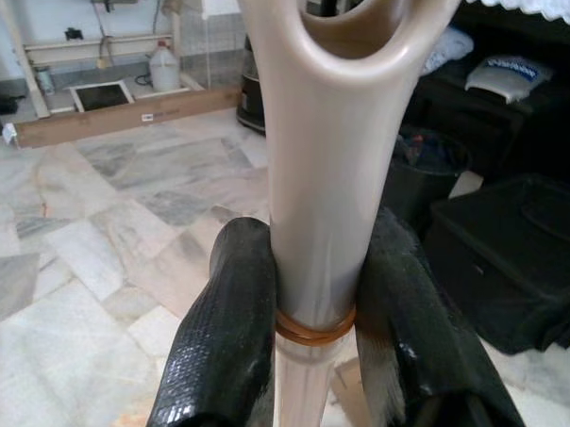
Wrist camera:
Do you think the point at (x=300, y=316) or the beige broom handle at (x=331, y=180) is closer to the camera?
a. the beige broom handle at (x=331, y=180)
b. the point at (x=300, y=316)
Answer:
a
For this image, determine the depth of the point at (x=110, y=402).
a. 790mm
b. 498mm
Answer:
a
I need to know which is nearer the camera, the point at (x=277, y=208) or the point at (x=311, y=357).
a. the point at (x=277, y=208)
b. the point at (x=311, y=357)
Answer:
a
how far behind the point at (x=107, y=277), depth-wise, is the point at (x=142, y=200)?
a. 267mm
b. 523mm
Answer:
a
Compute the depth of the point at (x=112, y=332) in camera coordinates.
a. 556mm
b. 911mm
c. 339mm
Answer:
b
